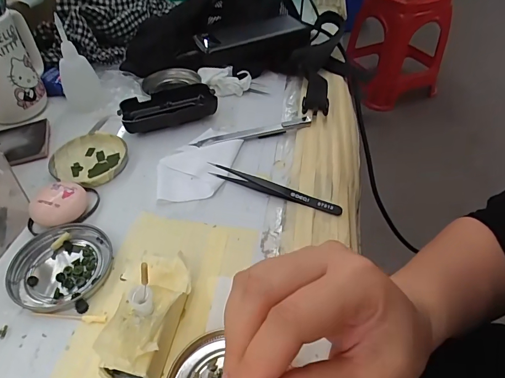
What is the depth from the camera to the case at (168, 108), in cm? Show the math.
Edge pixels: (122, 119), (217, 97)
Real span across the line of sight ≈ 11.5 cm
Span in the image = sqrt((217 - 122)^2 + (119 - 97)^2) = 98 px
Focal length ≈ 360 px
Depth = focal length * real span / span in the image = 360 * 11.5 / 98 = 42.2 cm
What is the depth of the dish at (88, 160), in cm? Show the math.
Edge pixels: (49, 160), (127, 160)
Real span across the line of sight ≈ 8.3 cm
Span in the image = 127 - 49 = 78 px
Depth = focal length * real span / span in the image = 360 * 8.3 / 78 = 38.3 cm
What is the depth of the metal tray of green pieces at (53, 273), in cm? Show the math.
Edge pixels: (7, 269), (111, 268)
Real span across the line of sight ≈ 8.4 cm
Span in the image = sqrt((111 - 7)^2 + (269 - 268)^2) = 104 px
Depth = focal length * real span / span in the image = 360 * 8.4 / 104 = 29.1 cm
